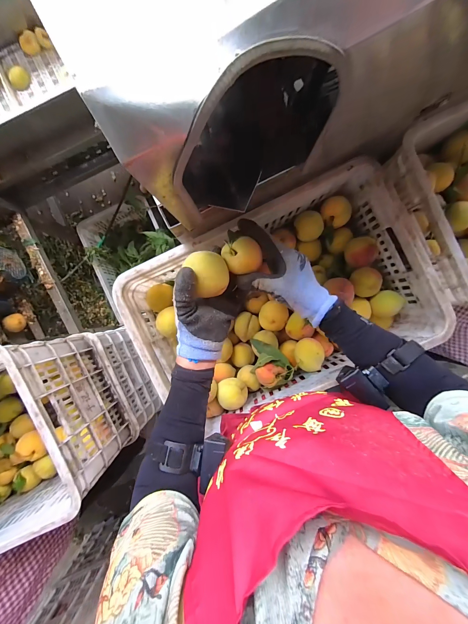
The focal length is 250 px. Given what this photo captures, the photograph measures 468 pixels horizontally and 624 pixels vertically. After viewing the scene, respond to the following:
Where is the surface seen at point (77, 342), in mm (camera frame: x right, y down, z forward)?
(-423, 83, 684)

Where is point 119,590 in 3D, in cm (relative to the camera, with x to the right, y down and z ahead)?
(-9.4, 22.9, 20.8)

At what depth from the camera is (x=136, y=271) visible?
0.463 m

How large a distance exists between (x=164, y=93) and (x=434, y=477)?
33.2cm

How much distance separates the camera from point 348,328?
0.364 metres

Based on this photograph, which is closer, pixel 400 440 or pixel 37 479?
pixel 400 440

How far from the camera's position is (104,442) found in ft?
1.982

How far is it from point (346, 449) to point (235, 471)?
0.102 metres

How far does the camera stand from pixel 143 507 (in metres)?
0.286

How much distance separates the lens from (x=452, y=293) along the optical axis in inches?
19.77

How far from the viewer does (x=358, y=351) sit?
1.170ft

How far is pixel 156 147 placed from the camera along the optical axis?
183 mm

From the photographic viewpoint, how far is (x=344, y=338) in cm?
36.6

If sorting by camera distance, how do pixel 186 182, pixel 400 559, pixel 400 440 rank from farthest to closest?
pixel 186 182 > pixel 400 440 > pixel 400 559

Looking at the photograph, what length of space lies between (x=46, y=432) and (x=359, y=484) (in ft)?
1.708

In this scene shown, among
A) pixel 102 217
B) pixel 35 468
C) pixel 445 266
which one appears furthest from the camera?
pixel 102 217

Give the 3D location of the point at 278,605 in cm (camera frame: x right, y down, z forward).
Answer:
(2.7, 17.9, 15.5)

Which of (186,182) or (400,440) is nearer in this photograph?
(400,440)

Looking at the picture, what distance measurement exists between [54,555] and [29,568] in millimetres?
69

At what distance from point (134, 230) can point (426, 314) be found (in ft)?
4.306

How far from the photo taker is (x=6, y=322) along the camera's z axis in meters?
0.971

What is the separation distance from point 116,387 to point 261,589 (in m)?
0.684
